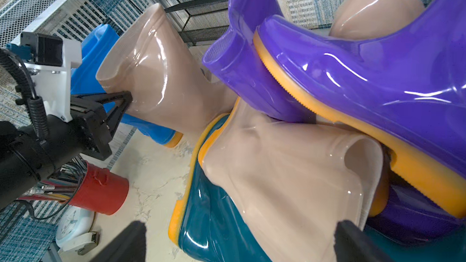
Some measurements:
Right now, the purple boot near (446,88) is 6.6 inches from the gripper tips.
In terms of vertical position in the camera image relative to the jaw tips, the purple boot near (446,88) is further up.
